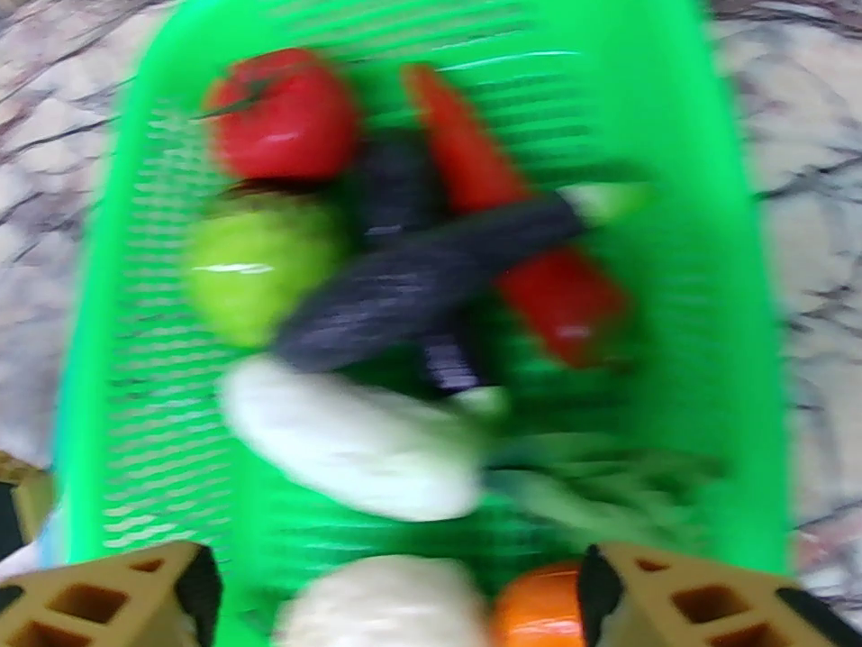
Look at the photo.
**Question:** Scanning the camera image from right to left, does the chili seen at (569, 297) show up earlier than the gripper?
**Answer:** yes

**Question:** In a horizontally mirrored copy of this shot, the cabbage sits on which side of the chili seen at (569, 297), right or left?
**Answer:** right

